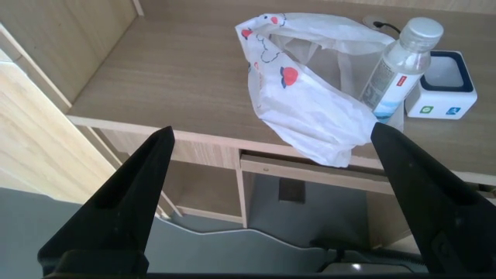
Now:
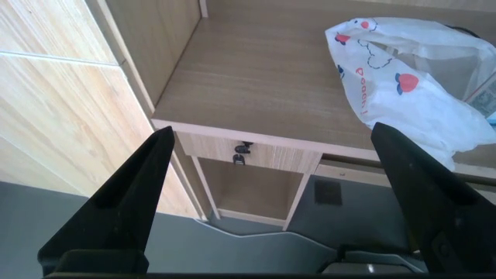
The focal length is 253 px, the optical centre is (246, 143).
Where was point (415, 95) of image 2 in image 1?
[296, 88]
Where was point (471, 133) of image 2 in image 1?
[359, 126]
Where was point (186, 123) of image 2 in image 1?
[102, 120]
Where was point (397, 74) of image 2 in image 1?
[282, 68]
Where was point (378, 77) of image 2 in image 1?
[267, 71]
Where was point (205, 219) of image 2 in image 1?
[167, 217]
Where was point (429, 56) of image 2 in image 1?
[349, 51]
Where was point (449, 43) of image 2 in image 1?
[356, 38]
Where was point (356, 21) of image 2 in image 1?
[265, 16]
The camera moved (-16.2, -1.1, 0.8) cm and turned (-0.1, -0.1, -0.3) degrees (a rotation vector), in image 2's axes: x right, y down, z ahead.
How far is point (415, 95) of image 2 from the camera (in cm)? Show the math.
Match in image 1: (296, 88)
Lens distortion: small
With the camera's turn undone = (296, 88) rotated by (0.1, 0.1, 0.3) degrees = (297, 88)
Parallax in x = 297 - 415 = -118 px
Pixels from centre = 297 - 246 = 51 px
Depth = (focal length × move right - pixels from centre × move ahead) / parallax = (253 × (-16.2) - 51 × 0.8) / (-118) = (-4098.6 - 40.8) / (-118) = -4139.4 / (-118) = 35.1 cm
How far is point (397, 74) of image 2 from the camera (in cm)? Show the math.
Match in image 1: (282, 68)
Lens distortion: small
With the camera's turn undone = (282, 68) rotated by (0.1, 0.1, 0.3) degrees = (283, 68)
Parallax in x = 283 - 397 = -114 px
Pixels from centre = 283 - 246 = 37 px
Depth = (focal length × move right - pixels from centre × move ahead) / parallax = (253 × (-16.2) - 37 × 0.8) / (-114) = (-4098.6 - 29.6) / (-114) = -4128.2 / (-114) = 36.2 cm
